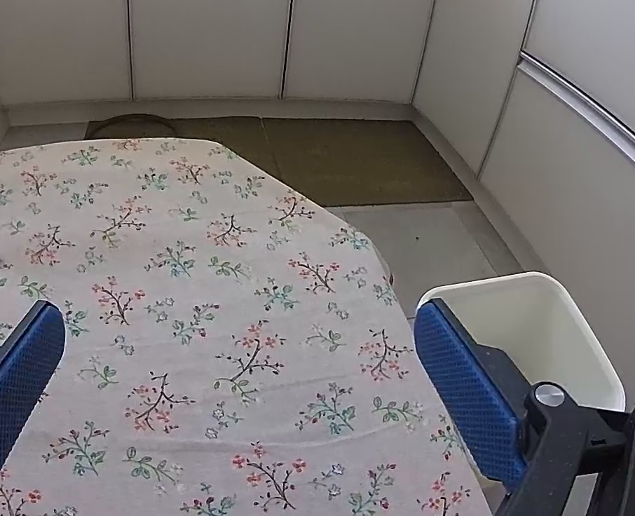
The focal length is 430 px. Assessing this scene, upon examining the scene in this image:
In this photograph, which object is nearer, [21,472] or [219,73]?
[21,472]

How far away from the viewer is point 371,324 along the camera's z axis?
0.413 m

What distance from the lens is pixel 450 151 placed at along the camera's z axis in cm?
113.8

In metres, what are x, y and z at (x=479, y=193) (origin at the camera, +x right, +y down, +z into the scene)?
(0.414, -0.149, 1.039)

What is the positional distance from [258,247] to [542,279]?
0.352 metres

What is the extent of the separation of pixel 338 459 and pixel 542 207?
67.5cm

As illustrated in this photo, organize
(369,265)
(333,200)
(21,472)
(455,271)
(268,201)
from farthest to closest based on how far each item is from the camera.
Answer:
1. (333,200)
2. (455,271)
3. (268,201)
4. (369,265)
5. (21,472)

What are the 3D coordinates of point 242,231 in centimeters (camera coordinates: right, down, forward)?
(-8.3, -2.9, 47.7)

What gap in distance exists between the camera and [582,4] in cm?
56.3

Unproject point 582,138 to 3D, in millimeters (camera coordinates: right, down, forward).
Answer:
(483, -185, 648)

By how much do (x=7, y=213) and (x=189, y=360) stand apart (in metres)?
0.287

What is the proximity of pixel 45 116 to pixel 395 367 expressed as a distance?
3.657 ft

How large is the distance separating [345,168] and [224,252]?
2.228 ft

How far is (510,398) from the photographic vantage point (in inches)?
3.07

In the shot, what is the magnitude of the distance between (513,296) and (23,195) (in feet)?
2.002

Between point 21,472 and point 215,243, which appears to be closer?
point 21,472

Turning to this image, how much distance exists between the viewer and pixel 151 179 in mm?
496

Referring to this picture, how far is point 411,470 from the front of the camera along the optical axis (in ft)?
1.035

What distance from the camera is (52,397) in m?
0.293

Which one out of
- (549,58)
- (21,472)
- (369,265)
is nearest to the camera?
(21,472)

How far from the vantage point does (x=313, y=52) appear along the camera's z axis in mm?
1036

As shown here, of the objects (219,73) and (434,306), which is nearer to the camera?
(434,306)

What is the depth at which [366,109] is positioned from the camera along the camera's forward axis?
4.019ft
